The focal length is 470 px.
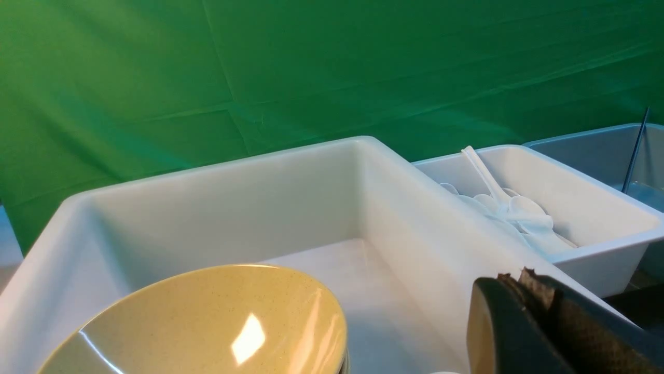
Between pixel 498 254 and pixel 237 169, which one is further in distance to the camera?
pixel 237 169

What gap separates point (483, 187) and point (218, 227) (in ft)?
1.275

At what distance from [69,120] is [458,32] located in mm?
498

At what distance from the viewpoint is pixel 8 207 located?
23.28 inches

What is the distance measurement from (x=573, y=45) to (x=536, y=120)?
4.40 inches

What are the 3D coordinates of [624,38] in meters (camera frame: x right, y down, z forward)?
(0.416, -0.222, 0.675)

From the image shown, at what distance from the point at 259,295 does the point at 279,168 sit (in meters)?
0.221

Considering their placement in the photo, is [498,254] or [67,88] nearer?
[498,254]

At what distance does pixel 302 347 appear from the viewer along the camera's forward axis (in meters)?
0.392

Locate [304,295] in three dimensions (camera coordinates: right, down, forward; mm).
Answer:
(-26, 89, 405)

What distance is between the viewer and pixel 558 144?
0.705 meters

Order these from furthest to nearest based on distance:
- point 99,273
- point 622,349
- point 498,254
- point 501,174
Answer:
1. point 501,174
2. point 99,273
3. point 498,254
4. point 622,349

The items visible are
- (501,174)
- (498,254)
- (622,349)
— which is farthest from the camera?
(501,174)

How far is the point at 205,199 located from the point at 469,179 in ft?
1.252

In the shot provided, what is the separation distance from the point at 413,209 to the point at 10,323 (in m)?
0.371

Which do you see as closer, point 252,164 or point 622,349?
point 622,349

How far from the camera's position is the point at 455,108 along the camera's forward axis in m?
0.666

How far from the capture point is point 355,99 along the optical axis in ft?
2.061

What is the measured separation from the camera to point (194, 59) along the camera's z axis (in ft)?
1.845

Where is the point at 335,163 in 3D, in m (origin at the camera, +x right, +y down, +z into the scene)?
(0.002, -0.040, 0.630)

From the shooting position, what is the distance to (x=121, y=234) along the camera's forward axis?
22.97 inches

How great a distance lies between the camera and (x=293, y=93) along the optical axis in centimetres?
60.7

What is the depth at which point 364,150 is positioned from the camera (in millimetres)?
628
